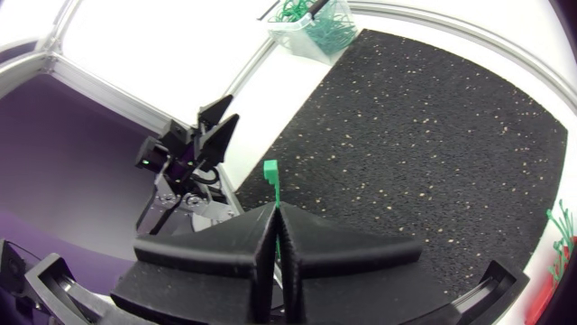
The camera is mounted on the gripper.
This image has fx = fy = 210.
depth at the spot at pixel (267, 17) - 561mm
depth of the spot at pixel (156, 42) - 538mm
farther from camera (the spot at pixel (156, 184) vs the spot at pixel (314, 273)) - The spot at pixel (156, 184)
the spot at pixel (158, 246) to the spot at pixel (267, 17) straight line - 696mm
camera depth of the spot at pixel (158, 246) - 37mm
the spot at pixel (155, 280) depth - 32mm
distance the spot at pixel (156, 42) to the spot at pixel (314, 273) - 775mm
